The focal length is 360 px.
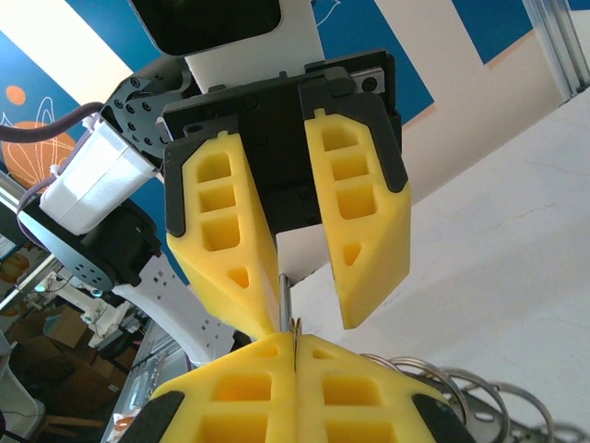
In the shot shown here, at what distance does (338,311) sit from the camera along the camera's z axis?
0.66m

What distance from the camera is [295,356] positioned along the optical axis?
0.08 m

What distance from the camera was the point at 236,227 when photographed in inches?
4.21

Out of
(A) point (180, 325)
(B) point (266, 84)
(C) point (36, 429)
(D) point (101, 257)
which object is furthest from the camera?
(C) point (36, 429)

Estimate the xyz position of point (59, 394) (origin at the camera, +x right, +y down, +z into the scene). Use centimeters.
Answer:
(-182.7, 135.1, 280.2)

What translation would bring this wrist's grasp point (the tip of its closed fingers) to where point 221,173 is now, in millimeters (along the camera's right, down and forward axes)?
(-26, -50, 29)

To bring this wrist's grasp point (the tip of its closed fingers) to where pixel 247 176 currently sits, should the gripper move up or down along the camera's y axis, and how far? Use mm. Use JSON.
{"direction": "up", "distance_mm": 48}

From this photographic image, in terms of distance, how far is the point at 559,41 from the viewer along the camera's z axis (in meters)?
0.65

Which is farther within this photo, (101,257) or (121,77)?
(121,77)

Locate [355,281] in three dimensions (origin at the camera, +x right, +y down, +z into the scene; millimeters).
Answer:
(15, 15, 90)

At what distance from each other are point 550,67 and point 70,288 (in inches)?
59.49

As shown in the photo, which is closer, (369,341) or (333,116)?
(333,116)

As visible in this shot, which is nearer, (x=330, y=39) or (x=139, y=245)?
(x=139, y=245)

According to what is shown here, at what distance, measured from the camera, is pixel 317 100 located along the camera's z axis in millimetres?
123

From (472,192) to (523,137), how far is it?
148mm

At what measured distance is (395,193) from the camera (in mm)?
101

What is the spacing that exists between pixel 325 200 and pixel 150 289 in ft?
1.34

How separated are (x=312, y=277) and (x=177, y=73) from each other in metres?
0.62

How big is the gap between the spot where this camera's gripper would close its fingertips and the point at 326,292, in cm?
64.7

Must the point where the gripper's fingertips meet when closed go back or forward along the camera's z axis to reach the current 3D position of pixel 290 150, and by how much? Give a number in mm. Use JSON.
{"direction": "forward", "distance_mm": 54}

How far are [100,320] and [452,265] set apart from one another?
4.233 ft

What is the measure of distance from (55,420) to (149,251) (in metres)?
2.87

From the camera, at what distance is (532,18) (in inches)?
25.54

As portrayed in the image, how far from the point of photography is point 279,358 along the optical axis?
0.08 m

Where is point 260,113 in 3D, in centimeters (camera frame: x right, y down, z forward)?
(-1.2, -4.1, 13.7)

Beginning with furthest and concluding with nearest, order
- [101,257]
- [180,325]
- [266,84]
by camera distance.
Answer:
1. [180,325]
2. [101,257]
3. [266,84]

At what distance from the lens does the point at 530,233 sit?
0.51m
